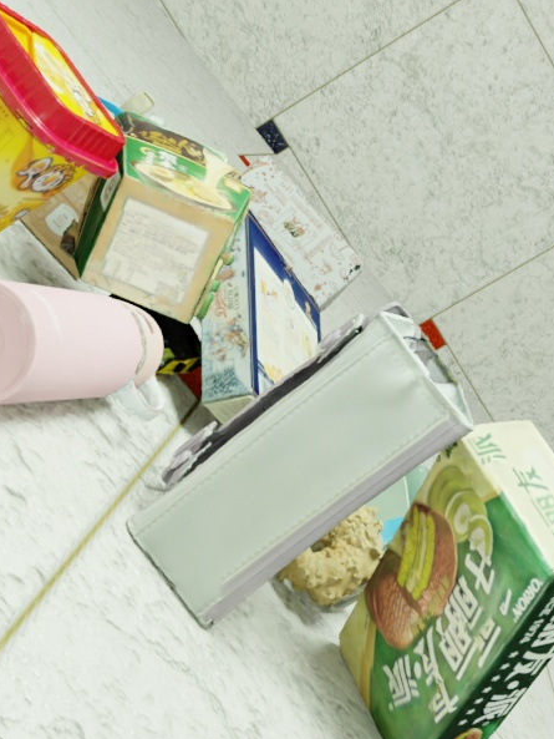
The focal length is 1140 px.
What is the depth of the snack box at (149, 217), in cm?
78.1
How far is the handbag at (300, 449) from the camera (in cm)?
70.5
